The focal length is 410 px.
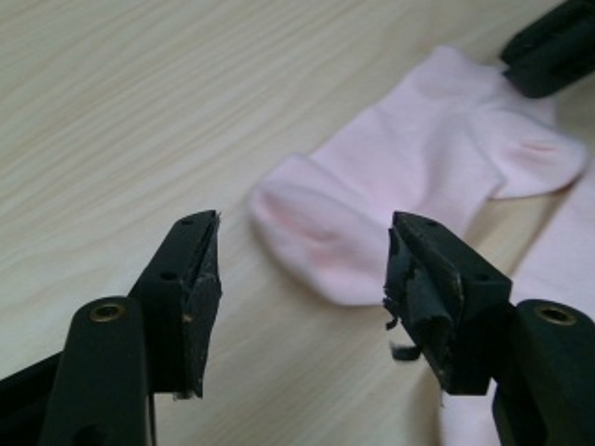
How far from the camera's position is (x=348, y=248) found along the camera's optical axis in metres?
0.178

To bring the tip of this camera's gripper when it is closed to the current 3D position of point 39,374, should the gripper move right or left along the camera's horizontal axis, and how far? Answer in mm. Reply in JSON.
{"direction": "left", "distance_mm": 45}

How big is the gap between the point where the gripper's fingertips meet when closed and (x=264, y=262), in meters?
0.065

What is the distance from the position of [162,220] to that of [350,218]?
85mm

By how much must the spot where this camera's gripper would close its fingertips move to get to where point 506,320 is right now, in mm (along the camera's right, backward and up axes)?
(36, 39, -10)

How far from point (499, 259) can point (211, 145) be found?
0.474 feet

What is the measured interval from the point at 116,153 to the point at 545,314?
18.8 centimetres

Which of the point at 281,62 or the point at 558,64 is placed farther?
the point at 281,62

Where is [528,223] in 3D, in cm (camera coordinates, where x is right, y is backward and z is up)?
(10.7, -19.4, 0.0)

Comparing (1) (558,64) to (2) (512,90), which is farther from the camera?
(2) (512,90)

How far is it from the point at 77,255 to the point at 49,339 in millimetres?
36

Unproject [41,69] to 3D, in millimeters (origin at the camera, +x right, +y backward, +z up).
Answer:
(-143, -215, 86)

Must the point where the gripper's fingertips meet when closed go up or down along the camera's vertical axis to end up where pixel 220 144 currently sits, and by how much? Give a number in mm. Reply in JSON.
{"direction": "up", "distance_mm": 47}

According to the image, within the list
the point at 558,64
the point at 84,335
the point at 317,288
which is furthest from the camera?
the point at 558,64

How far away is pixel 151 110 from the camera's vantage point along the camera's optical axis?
20.7 cm

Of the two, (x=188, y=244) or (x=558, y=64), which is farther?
(x=558, y=64)

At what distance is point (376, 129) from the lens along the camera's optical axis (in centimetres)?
21.0

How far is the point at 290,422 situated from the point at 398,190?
0.113 metres

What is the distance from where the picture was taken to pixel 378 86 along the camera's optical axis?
22.5 centimetres

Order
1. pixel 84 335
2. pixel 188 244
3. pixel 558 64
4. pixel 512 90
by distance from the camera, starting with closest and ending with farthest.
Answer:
pixel 84 335 < pixel 188 244 < pixel 558 64 < pixel 512 90

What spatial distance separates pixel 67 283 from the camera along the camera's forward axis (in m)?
0.165

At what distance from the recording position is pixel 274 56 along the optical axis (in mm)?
230

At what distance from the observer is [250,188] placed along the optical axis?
191mm

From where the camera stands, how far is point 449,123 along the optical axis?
0.213 metres

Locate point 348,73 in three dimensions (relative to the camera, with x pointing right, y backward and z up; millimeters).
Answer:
(28, -228, 84)

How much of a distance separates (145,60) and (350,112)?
11.9 centimetres

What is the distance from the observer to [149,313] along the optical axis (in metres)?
0.071
